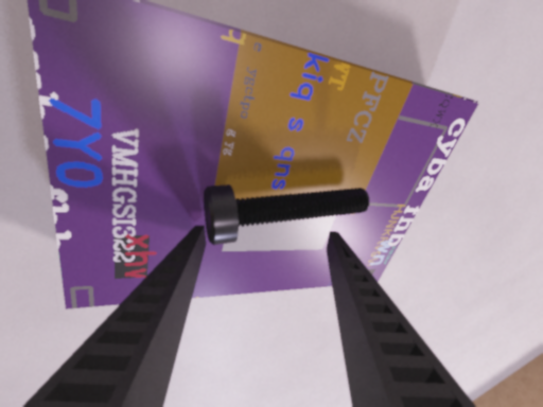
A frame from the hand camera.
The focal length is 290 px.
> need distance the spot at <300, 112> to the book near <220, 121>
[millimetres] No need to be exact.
32 mm
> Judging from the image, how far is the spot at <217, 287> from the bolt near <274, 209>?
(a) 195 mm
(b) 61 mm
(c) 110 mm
(b)
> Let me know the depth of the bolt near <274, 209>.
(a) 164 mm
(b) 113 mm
(b)
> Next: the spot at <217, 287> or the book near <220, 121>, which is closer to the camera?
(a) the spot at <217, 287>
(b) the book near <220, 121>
(b)
